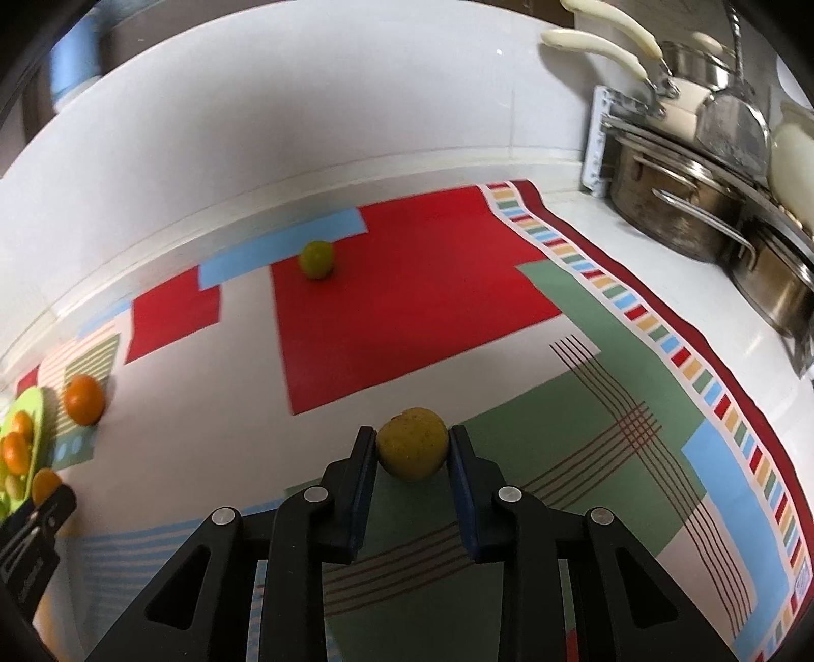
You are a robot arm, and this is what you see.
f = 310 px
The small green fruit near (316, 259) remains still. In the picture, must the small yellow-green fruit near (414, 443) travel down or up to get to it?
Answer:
up
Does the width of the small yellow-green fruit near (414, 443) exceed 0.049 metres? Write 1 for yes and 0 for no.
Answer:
0
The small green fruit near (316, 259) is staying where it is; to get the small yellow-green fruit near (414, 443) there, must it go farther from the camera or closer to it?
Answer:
farther
